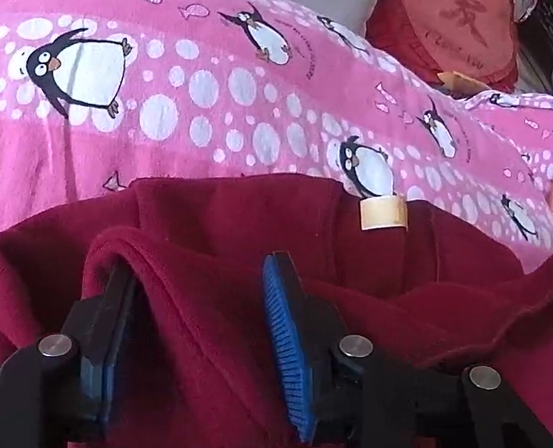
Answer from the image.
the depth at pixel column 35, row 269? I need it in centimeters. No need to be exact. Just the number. 14
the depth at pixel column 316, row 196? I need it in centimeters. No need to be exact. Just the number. 23
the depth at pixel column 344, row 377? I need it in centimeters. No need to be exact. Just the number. 8
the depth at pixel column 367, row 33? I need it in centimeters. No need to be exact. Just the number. 75
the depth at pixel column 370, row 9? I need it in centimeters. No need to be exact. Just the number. 66
